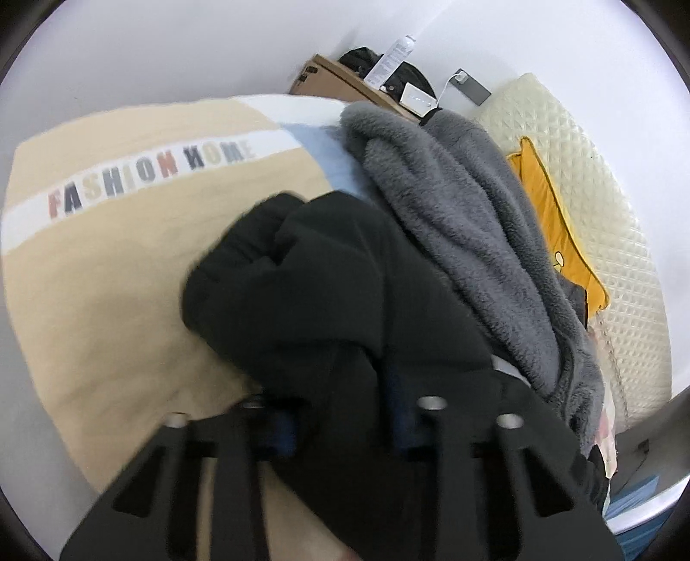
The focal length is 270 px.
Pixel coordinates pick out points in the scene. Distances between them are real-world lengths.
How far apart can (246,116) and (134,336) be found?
21.9 cm

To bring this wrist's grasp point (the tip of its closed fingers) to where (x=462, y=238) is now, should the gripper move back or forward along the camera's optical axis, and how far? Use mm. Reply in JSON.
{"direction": "forward", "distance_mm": 91}

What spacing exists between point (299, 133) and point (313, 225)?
17.9 centimetres

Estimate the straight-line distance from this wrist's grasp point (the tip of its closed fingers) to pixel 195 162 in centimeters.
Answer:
15.2

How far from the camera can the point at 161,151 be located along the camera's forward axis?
5.19 inches

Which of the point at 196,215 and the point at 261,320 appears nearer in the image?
the point at 261,320

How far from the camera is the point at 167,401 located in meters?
0.081

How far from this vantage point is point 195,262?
0.384 feet

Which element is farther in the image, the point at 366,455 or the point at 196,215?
the point at 196,215

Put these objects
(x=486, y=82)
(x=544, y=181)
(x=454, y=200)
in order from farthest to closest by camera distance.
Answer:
(x=486, y=82), (x=544, y=181), (x=454, y=200)

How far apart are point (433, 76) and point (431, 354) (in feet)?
3.826

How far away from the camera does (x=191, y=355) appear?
0.097 metres

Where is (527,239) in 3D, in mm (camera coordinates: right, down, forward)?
(233, -56, 272)

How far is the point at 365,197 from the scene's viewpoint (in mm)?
229

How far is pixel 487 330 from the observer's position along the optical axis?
231 mm

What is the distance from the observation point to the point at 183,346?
96mm

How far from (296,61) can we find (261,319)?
0.897 m

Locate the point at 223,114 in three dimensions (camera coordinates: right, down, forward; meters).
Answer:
(-0.110, -0.157, 0.191)

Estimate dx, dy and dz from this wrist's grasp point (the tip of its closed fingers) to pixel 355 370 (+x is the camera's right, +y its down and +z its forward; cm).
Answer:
(0.5, -0.4, -3.9)

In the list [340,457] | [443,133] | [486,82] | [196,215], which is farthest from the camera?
[486,82]

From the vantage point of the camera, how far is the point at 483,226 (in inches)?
9.58

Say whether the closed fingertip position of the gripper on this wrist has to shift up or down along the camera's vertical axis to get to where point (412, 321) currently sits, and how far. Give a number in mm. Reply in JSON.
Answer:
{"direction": "up", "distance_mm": 19}

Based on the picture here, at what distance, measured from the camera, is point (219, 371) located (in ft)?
0.330

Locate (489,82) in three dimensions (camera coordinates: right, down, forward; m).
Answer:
(0.564, -0.772, 0.676)

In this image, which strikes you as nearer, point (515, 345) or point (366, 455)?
point (366, 455)

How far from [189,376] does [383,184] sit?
7.97 inches

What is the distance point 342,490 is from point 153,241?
13.9 cm
